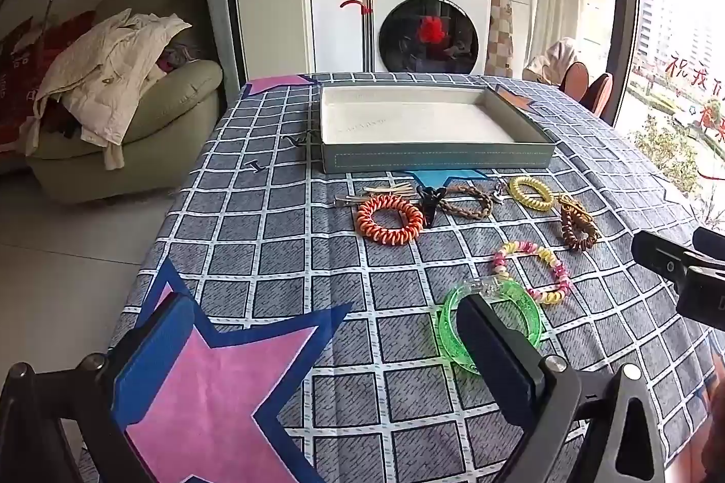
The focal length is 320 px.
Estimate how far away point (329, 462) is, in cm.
12.7
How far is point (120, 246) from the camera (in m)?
1.037
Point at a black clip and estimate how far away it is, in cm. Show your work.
Position in the image: (428, 198)
Edges: (431, 187), (431, 226)
Size in the image = 226 - 187 = 39 px
Actual size ≈ 3.4 cm
Distance = focal length · actual size / size in the image = 320 · 3.4 / 39 = 27.9 cm
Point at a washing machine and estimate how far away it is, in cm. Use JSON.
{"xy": [431, 11], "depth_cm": 119.1}
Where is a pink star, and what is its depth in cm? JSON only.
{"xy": [199, 428], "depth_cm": 14.2}
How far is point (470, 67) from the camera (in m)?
1.336
